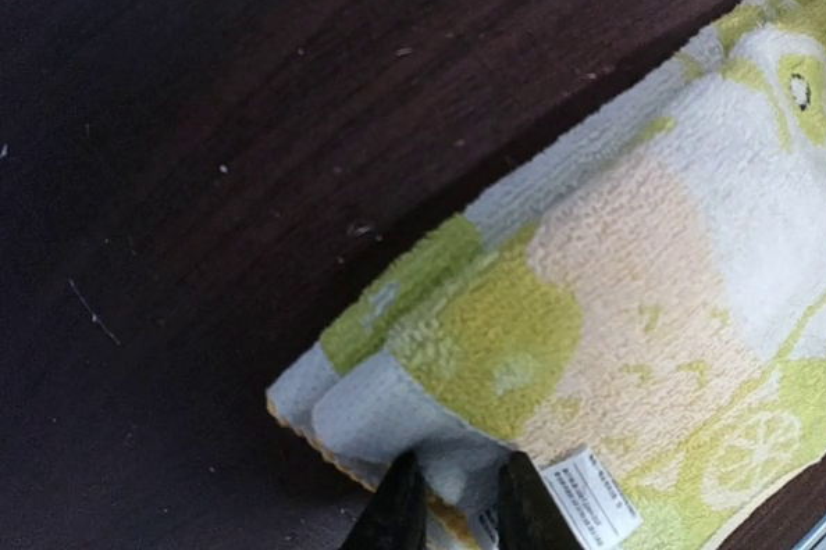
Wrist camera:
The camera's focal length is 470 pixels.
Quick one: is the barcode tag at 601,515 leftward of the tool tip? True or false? false
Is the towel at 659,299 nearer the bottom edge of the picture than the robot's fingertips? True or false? false
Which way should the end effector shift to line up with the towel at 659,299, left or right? right
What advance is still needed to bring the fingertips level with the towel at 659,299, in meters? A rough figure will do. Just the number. 0.01
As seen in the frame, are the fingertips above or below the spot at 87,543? above
